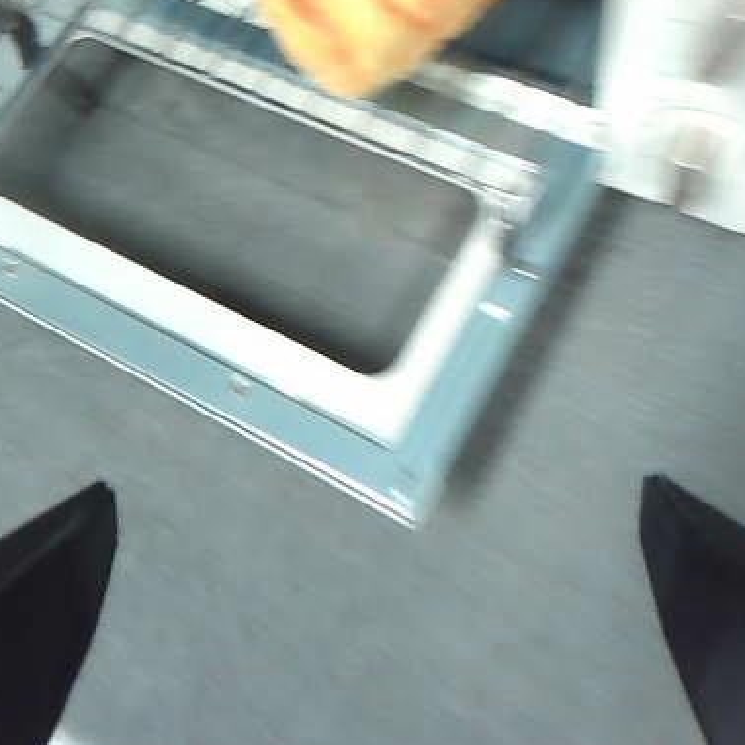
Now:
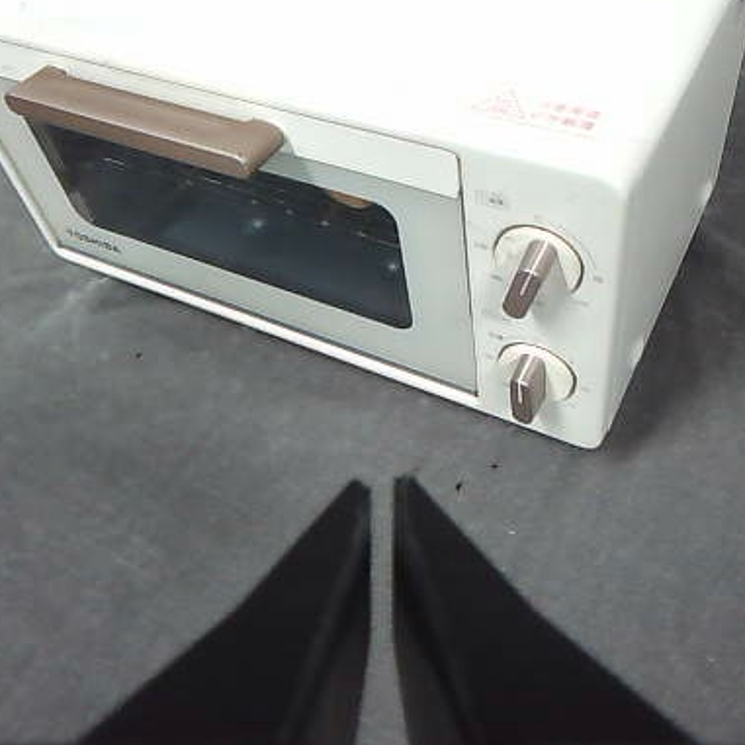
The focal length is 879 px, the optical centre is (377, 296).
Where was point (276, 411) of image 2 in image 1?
[349, 179]
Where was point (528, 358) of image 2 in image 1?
[704, 133]
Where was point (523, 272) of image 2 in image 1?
[724, 16]
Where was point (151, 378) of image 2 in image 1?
[196, 137]
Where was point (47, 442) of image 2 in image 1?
[83, 217]
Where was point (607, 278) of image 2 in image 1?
out of view
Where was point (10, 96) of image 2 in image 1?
out of view
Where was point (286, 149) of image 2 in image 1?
out of view
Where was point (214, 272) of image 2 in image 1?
out of view
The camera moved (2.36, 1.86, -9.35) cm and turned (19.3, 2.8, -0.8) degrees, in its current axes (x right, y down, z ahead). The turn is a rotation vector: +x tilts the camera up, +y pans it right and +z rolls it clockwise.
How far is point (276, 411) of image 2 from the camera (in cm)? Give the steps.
Same point in image 1: (349, 179)
Lens distortion: small
Corrected for the turn = (349, 179) rotated by (-19.3, -2.8, 0.8) degrees = (304, 478)
Disparity in y = 478 - 411 = 67 px
Pixels from centre = 478 - 296 = 182 px
Depth = (focal length · move down - pixels from centre · move ahead) / disparity = (879 · 1.86 - 182 · (-9.35)) / 67 = (1634.94 - (-1701.7)) / 67 = 3336.64 / 67 = 49.8 cm
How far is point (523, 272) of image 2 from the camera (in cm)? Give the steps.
Same point in image 1: (724, 16)
Lens distortion: small
Corrected for the turn = (724, 16) rotated by (-19.3, -2.8, 0.8) degrees = (662, 327)
Disparity in x = 662 - 523 = 139 px
Pixels from centre = 662 - 377 = 285 px
Depth = (focal length · move right - pixels from centre · move ahead) / disparity = (879 · 2.36 - 285 · (-9.35)) / 139 = (2074.44 - (-2664.75)) / 139 = 4739.19 / 139 = 34.1 cm
